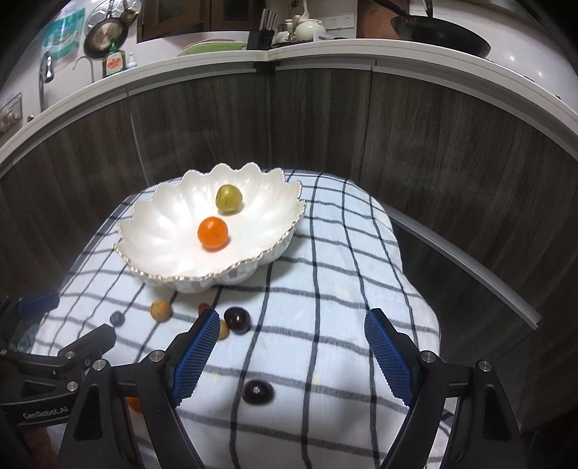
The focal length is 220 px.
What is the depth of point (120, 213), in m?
0.395
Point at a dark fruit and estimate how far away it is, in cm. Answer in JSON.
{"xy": [257, 393], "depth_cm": 15.4}
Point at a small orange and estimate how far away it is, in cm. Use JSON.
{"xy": [213, 232], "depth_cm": 28.8}
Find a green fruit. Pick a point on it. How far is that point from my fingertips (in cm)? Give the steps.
Where the fingertips would meet: at (293, 309), depth ≈ 12.9 cm
Green fruit: at (229, 197), depth ≈ 35.0 cm
Ahead = object depth - fingertip depth = 35.0 - 12.9 = 22.1 cm
Right of the fingertips ≈ -10.3 cm
Down from the fingertips ≈ -12.0 cm
Total distance = √(ahead² + right² + down²) = √(22.1² + (-10.3)² + (-12.0)²) = 27.2 cm
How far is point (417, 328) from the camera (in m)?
0.207
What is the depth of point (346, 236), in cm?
33.3
